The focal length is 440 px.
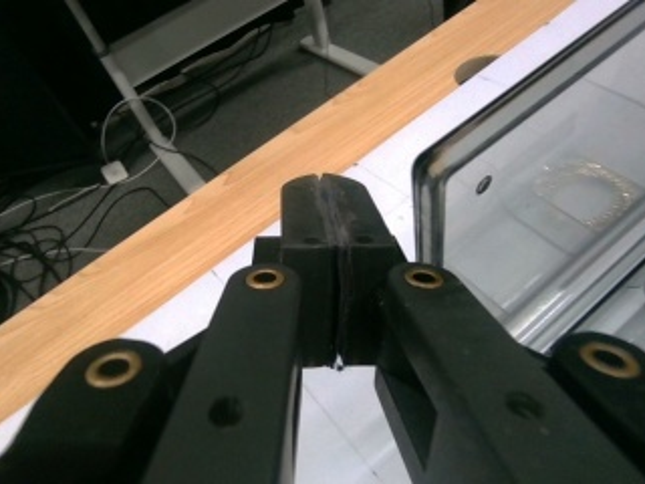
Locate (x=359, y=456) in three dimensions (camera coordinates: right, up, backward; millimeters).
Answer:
(16, -94, -191)

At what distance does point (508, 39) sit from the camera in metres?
0.39

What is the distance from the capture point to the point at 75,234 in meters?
1.38

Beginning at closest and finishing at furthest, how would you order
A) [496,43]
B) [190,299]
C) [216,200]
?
[190,299] → [216,200] → [496,43]

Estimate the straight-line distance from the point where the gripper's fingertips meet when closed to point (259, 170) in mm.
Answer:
255

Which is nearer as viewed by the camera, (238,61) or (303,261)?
(303,261)

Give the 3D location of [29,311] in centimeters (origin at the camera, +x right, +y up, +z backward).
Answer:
(-21.8, -5.2, -31.0)

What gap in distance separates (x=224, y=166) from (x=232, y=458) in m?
1.43

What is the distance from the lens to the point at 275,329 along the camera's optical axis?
0.219 feet

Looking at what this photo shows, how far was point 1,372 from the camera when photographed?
0.926ft

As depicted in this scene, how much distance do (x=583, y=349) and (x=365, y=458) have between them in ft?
0.49

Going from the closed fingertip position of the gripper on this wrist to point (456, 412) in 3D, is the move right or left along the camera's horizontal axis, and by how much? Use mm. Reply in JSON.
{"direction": "right", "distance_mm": 18}

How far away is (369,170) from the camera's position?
297mm

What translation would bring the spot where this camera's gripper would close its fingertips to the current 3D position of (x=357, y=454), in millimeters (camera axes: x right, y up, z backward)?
(17, -97, -84)

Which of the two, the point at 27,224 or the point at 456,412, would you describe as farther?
the point at 27,224

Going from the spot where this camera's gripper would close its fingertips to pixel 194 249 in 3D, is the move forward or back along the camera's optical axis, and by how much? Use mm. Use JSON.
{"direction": "forward", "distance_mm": 206}

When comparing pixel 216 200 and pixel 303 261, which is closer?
pixel 303 261

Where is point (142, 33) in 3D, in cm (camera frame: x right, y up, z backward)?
(-56.2, 64.9, -132.4)

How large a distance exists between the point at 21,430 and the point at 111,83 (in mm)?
1531

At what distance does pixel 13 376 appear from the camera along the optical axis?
0.28 meters

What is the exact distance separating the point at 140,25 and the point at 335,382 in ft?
4.70

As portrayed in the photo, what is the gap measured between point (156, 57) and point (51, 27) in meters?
0.31

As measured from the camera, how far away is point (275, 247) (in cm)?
10.0

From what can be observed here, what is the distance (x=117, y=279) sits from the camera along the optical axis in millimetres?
312

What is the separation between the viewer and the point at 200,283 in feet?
0.88

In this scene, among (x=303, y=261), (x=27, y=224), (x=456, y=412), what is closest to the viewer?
(x=456, y=412)

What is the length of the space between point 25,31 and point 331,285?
1427mm
